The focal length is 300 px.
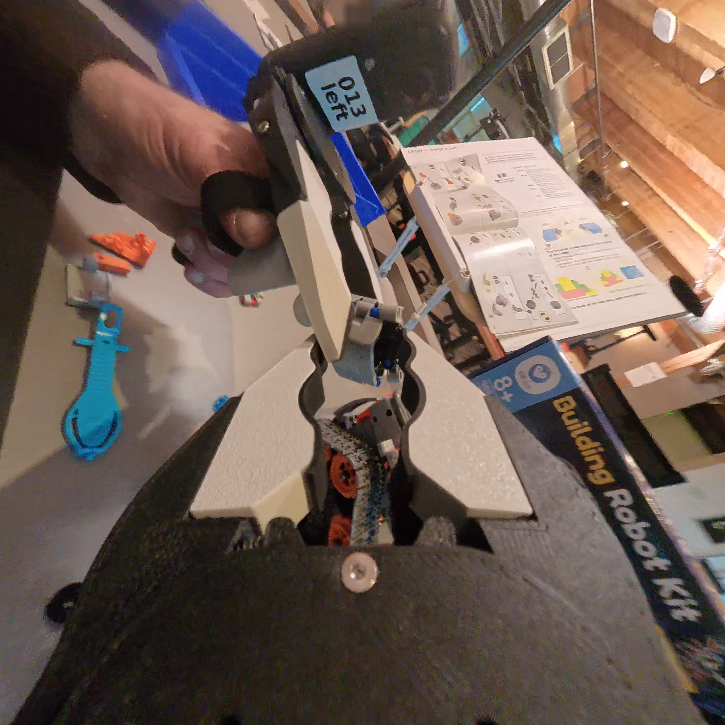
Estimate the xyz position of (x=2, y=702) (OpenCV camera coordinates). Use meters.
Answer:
(-0.148, 0.139, 0.125)

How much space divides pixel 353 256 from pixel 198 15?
433 millimetres

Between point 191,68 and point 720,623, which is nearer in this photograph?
point 720,623

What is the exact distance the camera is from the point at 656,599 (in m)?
0.264

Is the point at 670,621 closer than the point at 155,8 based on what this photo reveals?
Yes

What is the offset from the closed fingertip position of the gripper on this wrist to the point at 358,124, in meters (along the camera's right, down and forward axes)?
(-0.003, -0.133, 0.037)

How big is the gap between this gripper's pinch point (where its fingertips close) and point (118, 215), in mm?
276

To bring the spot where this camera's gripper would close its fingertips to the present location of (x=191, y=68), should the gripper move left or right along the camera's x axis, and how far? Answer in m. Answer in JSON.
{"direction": "left", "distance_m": 0.225}

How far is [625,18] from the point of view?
12.739 ft

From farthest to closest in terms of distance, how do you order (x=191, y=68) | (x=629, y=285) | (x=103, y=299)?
(x=629, y=285) > (x=191, y=68) > (x=103, y=299)

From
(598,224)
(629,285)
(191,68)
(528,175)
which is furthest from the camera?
(528,175)

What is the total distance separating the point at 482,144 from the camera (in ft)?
1.903

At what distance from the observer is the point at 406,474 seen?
75 mm

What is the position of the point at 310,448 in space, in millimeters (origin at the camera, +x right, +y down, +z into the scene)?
(-13, 21, 75)

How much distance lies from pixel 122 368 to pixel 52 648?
0.491 feet

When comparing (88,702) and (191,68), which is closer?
(88,702)

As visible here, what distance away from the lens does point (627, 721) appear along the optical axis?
3.6 cm

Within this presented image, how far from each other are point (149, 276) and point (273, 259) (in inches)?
7.56

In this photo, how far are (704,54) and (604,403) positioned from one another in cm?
465.3

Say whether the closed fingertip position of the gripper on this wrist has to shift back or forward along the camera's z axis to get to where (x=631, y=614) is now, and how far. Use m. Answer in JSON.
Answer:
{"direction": "back", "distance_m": 0.104}

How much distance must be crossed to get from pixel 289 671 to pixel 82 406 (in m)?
0.213

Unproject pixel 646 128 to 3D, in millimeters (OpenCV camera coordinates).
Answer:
(4115, -3392, 4410)

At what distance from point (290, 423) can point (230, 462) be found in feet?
0.058

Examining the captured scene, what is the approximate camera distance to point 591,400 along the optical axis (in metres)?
0.319

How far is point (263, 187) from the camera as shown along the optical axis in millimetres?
144

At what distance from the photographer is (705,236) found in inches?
167.43

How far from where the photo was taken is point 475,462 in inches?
2.85
